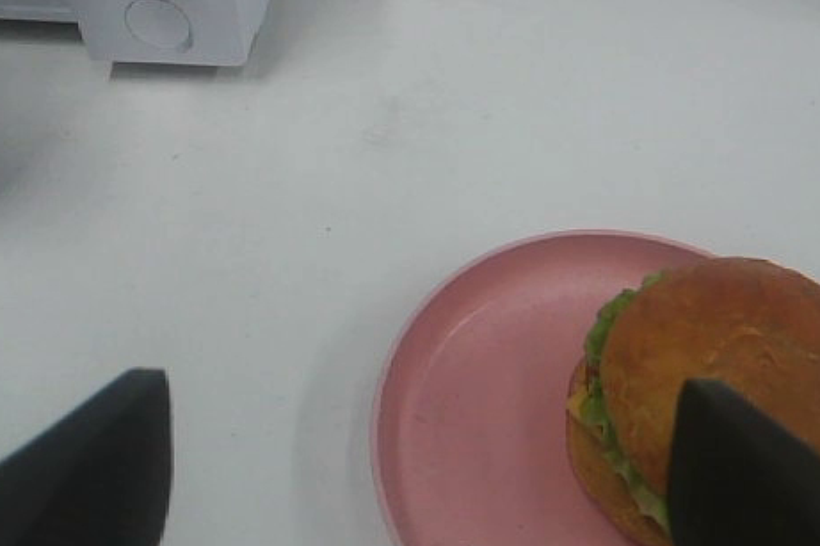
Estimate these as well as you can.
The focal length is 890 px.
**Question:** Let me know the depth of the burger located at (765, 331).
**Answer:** 30.4 centimeters.

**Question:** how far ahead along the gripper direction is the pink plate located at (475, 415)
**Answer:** 22.8 centimeters.

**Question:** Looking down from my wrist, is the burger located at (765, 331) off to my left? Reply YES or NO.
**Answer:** NO.

